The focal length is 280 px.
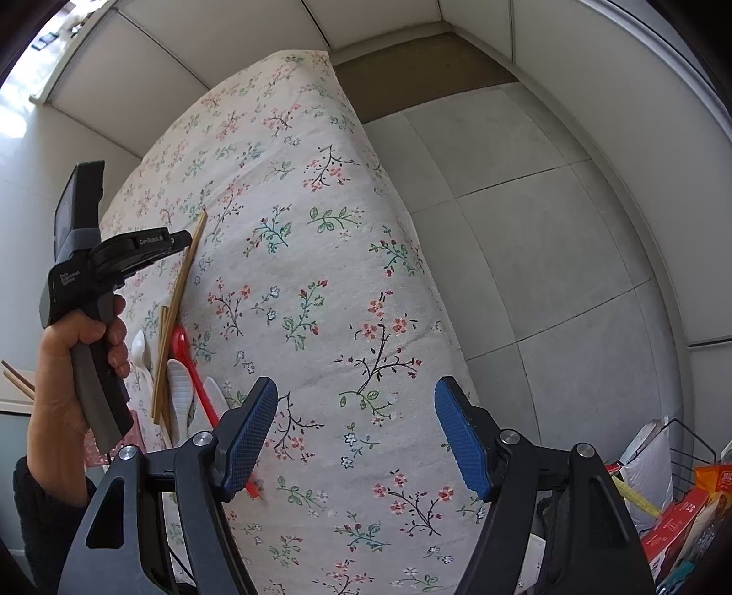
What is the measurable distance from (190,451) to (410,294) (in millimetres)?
158

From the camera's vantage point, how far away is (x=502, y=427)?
41.0cm

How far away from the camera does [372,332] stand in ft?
0.593

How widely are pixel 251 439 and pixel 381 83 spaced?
89.1cm

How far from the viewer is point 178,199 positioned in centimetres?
30.1

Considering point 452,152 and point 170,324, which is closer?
point 170,324

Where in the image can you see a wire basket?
(686, 449)

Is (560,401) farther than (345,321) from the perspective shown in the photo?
Yes

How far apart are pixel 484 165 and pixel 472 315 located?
0.320 m

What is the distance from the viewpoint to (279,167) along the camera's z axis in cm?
24.0

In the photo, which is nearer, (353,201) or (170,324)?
(353,201)

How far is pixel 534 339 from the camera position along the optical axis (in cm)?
41.4

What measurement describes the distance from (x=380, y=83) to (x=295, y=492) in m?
0.928

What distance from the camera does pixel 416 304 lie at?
0.186 m

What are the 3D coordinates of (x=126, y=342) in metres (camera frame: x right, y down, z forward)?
(-0.324, 0.046, 0.293)

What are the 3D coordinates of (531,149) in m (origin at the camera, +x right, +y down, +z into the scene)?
(0.386, -0.354, 0.458)

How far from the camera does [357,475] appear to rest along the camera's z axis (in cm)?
17.0

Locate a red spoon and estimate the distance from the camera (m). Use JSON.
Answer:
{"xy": [192, 366], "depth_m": 0.233}

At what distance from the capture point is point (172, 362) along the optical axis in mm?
236
